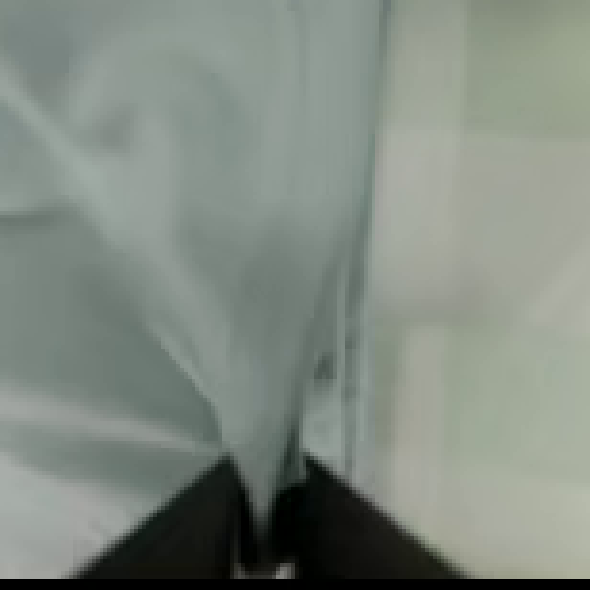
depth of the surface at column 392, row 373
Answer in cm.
20.7 centimeters.
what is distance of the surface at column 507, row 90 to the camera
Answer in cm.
16.1 centimeters.
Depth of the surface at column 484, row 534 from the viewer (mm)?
234 millimeters.
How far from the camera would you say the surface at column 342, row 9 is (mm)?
160 millimeters.
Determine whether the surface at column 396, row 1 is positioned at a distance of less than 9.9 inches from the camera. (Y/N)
Y.
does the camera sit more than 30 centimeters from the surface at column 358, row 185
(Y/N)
N.
